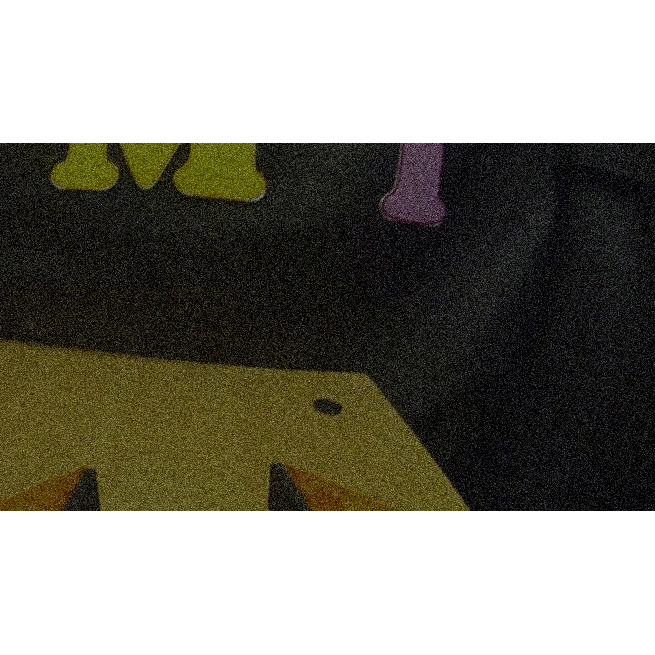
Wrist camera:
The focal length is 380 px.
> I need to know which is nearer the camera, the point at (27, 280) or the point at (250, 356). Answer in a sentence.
I'd say the point at (27, 280).
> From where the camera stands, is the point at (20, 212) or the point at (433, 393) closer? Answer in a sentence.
That's the point at (20, 212).
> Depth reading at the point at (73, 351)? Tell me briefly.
58.0 cm.
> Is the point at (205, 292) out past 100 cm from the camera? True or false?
false
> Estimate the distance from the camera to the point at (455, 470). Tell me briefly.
91.0 cm.
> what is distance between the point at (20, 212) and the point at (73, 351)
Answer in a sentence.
It comes to 32.4 cm.
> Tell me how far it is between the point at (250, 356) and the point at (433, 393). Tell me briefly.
Roughly 45.5 cm.
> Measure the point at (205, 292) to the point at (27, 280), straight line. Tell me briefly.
33.7 cm
